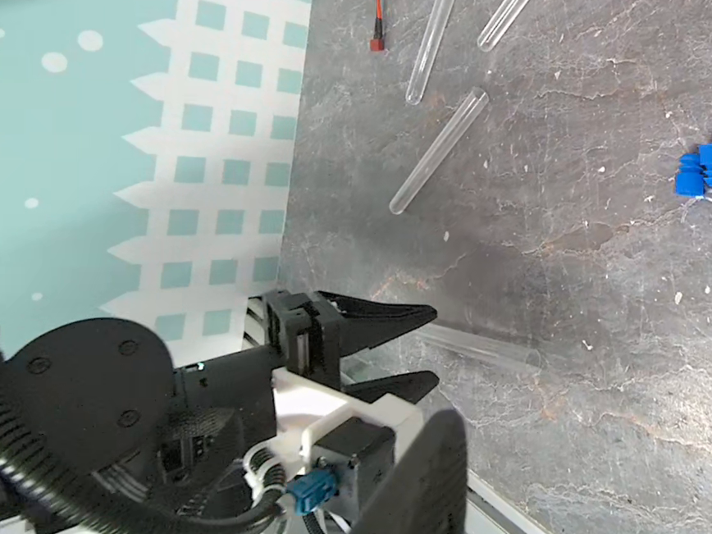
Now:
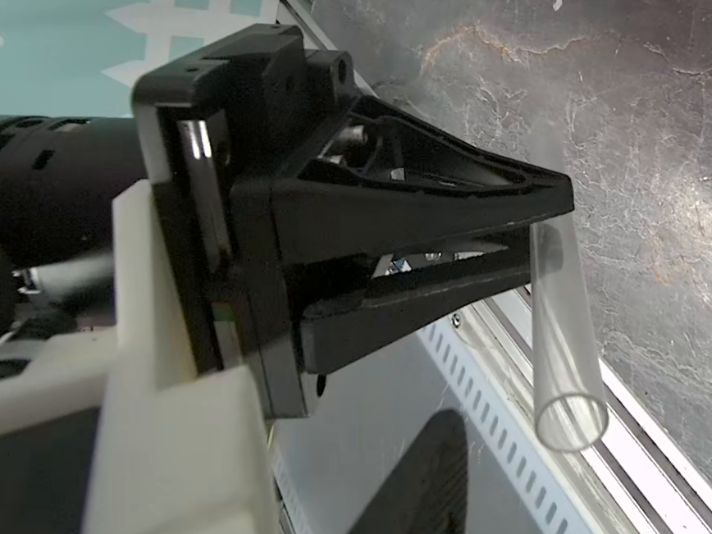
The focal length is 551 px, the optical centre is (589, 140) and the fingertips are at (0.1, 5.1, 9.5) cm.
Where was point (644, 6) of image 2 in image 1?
[496, 217]
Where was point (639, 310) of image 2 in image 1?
[542, 455]
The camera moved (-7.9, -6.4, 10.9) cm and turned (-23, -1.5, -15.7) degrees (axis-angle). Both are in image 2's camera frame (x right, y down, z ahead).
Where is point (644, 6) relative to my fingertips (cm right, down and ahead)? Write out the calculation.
Same point in image 1: (496, 217)
Lens distortion: small
Corrected for the turn = (496, 217) rotated by (23, 1.5, 15.7) degrees = (521, -33)
Disparity in x = 521 - 644 = -123 px
Pixels from centre = 521 - 589 = -68 px
Depth = (focal length * move right - pixels from centre * move ahead) / disparity = (551 * (-7.9) - (-68) * 10.9) / (-123) = (-4352.9 - (-741.2)) / (-123) = -3611.7 / (-123) = 29.4 cm
Right of the camera: about 2.9 cm
Down from the camera: about -6.6 cm
From the fingertips = (right, down, depth) - fingertips = (2.9, -6.6, 29.4) - (0.1, 5.1, 9.5) = (2.8, -11.7, 19.9) cm
Would closing now pinch that exact spot? no
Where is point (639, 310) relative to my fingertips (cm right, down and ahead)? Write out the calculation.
Same point in image 1: (542, 455)
Lens distortion: small, but non-square pixels can throw off triangulation
Depth: about 30.1 cm
Right of the camera: about 2.7 cm
Down from the camera: about 8.7 cm
From the fingertips = (right, down, depth) - fingertips = (2.7, 8.7, 30.1) - (0.1, 5.1, 9.5) = (2.6, 3.6, 20.6) cm
Would closing now pinch that exact spot? no
